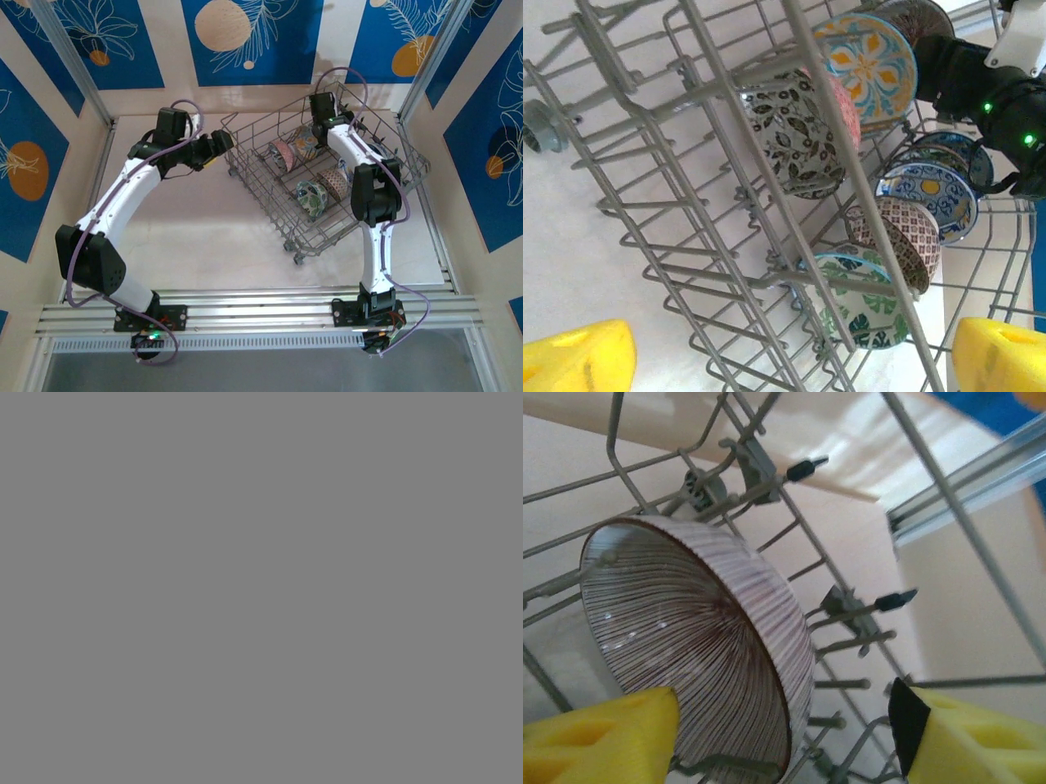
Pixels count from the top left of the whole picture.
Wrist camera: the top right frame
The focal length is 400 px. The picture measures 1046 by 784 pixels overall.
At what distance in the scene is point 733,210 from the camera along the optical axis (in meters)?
0.362

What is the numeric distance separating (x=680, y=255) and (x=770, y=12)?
0.257 meters

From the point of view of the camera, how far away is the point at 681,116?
337 mm

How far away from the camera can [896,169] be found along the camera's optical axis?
1.628ft

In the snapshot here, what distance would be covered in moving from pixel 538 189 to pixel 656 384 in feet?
0.586

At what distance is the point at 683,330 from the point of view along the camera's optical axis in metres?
0.342

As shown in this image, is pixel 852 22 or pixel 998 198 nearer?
pixel 852 22

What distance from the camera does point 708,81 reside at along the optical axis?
0.345m

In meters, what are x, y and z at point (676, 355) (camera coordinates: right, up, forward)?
(-0.092, -0.134, 0.336)

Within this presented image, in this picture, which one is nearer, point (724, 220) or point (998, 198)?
point (724, 220)

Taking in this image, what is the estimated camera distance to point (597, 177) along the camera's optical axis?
0.221 m

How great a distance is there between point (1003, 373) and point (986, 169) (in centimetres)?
49.0

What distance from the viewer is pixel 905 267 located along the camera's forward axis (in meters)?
0.391

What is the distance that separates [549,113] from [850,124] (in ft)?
0.650

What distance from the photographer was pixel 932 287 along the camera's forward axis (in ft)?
2.222

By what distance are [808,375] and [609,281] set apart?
23.3 cm

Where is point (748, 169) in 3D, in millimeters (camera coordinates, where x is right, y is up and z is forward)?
(-34, 25, 374)

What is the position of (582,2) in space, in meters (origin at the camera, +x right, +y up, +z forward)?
(-0.071, 0.068, 0.138)

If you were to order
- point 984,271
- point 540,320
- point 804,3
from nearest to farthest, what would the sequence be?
point 540,320 → point 804,3 → point 984,271

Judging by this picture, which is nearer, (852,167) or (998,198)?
(852,167)

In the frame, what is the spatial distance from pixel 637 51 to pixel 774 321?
0.913ft

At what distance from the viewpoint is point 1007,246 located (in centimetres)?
69.4

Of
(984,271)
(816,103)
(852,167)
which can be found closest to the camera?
(852,167)
